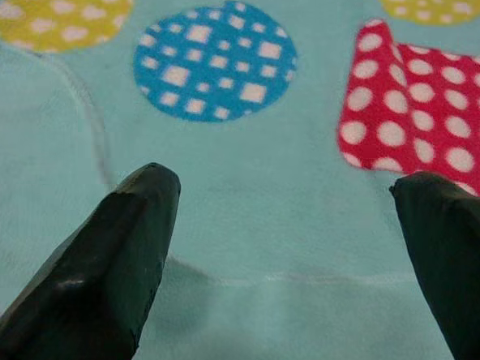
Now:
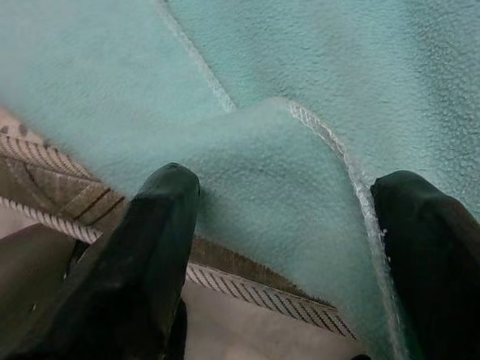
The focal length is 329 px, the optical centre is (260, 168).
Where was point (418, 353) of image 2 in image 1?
on the gripper
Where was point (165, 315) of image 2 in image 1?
on the gripper
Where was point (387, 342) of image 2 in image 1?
out of view
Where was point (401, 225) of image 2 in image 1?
on the gripper
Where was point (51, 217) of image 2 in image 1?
out of view
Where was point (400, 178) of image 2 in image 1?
on the gripper
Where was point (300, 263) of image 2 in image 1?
out of view
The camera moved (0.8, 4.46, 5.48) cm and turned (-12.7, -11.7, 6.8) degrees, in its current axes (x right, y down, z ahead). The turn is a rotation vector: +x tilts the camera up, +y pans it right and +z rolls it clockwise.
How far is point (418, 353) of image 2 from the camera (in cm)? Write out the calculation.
In image 1: it moves with the camera, so can't triangulate
Depth by eye ≈ 6.9 cm
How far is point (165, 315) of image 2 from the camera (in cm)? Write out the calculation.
In image 1: it moves with the camera, so can't triangulate
Depth by eye ≈ 7.0 cm
